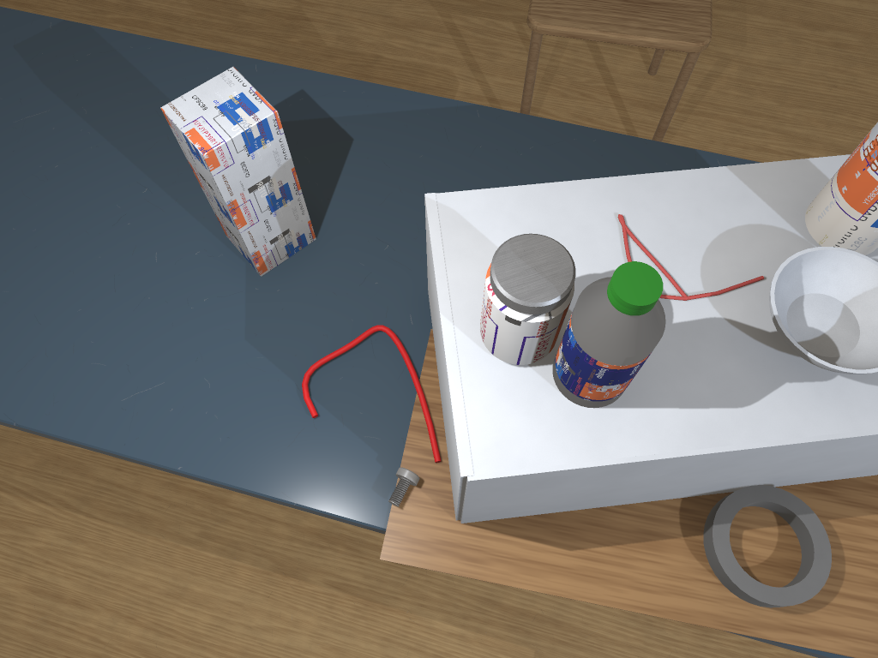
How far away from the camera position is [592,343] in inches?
16.85

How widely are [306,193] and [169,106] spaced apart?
0.765ft

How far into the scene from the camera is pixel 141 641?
146.6 centimetres

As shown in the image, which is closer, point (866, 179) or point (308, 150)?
point (866, 179)

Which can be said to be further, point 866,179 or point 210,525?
point 210,525

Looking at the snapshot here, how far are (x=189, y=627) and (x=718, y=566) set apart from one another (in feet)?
4.101

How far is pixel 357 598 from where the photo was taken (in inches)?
59.12

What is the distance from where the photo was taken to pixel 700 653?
4.767 ft

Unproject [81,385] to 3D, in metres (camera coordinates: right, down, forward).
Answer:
(-0.378, 0.060, 0.717)

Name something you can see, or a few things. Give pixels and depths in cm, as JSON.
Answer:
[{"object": "jar", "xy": [526, 298], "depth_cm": 44.0}, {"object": "box", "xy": [243, 167], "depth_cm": 62.7}]

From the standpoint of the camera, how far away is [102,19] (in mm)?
2286

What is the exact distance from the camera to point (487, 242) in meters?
0.577

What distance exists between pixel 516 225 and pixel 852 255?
0.265m

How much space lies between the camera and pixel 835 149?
204.0 cm

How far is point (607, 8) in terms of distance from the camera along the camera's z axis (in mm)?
1646

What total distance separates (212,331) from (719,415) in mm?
520

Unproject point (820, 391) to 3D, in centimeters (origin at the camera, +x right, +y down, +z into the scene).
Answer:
(29.2, 4.8, 51.9)
